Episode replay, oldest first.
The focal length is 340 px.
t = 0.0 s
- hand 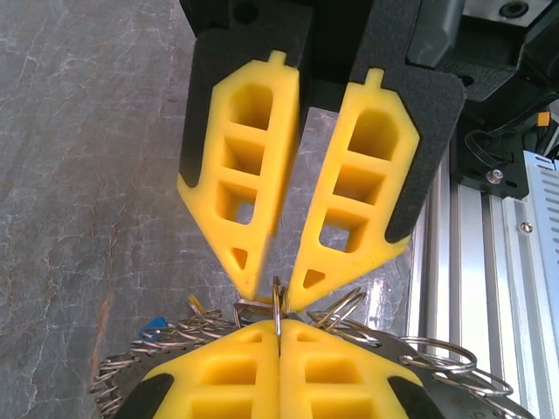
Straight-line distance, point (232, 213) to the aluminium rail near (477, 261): 24.5 cm.
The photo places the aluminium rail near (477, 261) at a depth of 27.1 cm.
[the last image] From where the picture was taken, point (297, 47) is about 8.1 cm away.
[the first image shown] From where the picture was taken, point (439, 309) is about 24.6 cm away.
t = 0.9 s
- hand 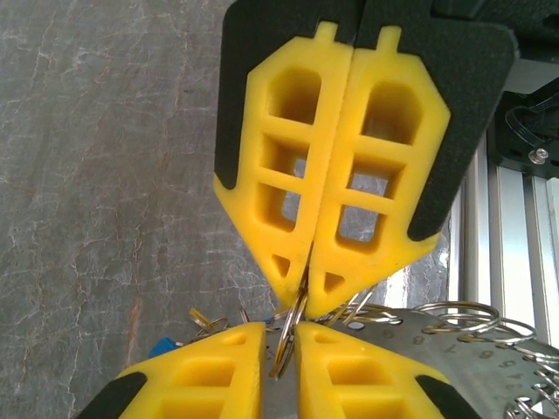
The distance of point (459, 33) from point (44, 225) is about 25.2 cm.
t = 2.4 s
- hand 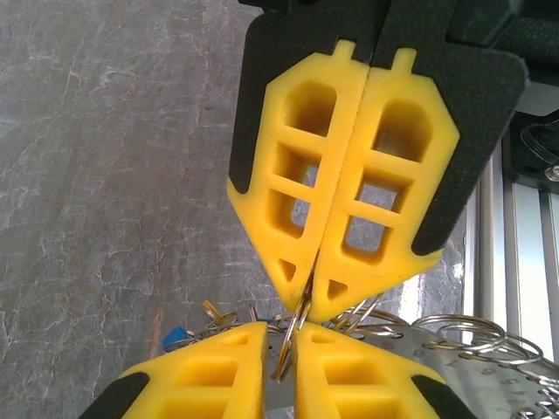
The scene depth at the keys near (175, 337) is 20.8 cm.
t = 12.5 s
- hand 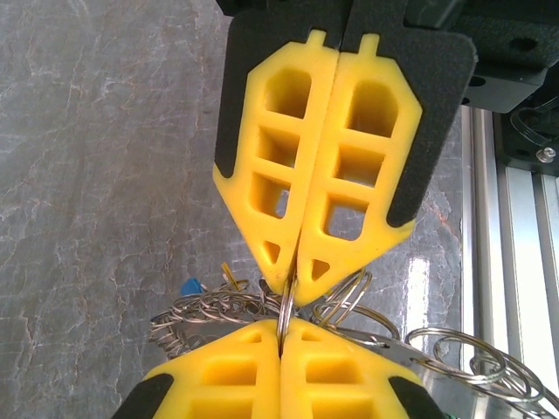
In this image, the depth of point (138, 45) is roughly 35.3 cm.
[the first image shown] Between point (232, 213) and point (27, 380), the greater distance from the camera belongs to point (27, 380).
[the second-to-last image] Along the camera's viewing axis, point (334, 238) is 8.0 cm out.
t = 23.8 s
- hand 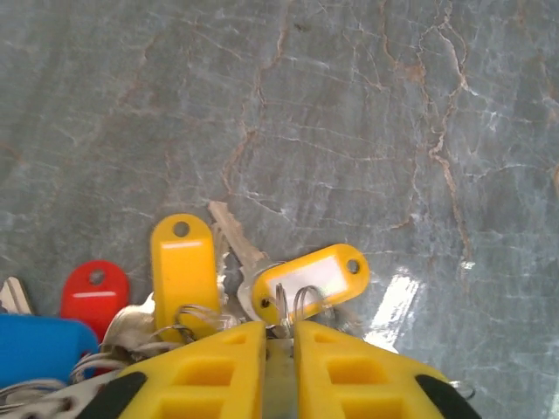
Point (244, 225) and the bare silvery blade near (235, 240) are 0.7 cm apart.
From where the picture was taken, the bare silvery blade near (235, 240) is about 13.6 cm away.
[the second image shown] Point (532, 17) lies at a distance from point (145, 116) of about 25.8 cm.
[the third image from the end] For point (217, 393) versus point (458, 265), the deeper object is point (458, 265).
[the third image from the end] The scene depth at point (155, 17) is 35.9 cm.
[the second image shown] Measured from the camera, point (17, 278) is 20.9 cm away.
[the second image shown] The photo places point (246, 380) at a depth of 6.3 cm.
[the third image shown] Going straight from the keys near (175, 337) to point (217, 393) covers 16.4 cm.
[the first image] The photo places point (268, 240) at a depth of 9.7 cm.
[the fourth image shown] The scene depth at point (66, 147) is 28.9 cm.
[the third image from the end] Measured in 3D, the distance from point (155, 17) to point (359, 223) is 30.2 cm.
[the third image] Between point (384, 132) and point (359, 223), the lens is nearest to point (384, 132).
